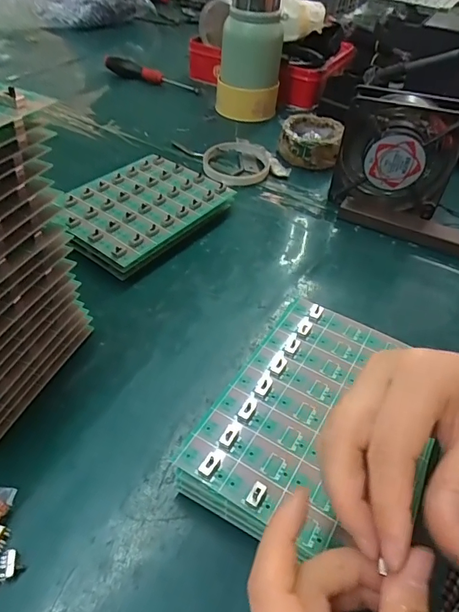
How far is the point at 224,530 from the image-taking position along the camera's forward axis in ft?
0.82

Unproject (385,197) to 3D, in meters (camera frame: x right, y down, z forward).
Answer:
(0.185, -0.128, 0.516)

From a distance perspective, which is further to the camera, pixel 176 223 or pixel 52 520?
pixel 176 223

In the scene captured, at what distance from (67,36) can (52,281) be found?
870 millimetres

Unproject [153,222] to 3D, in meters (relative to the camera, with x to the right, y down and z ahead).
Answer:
(-0.073, -0.080, 0.420)

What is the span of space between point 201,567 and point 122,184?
0.37 meters

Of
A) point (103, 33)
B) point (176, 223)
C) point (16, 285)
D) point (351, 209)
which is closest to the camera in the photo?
point (16, 285)

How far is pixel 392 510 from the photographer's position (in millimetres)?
165

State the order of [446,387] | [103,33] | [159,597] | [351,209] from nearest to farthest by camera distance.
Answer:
[446,387], [159,597], [351,209], [103,33]

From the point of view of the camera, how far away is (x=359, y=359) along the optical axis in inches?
12.17

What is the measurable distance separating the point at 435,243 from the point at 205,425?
0.33m

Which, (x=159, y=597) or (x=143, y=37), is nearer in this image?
(x=159, y=597)

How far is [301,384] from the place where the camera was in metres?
0.29

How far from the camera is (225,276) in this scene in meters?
0.41

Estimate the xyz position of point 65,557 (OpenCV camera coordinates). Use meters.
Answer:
(-0.088, 0.135, 0.235)

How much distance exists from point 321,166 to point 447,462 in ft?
1.49

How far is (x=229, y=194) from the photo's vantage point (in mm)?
475

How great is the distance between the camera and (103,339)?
0.34 meters

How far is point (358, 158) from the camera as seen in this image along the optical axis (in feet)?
1.70

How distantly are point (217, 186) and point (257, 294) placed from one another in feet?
0.48

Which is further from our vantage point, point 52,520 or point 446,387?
point 52,520

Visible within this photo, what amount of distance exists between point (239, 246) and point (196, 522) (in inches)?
10.45

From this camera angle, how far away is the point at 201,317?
1.220ft
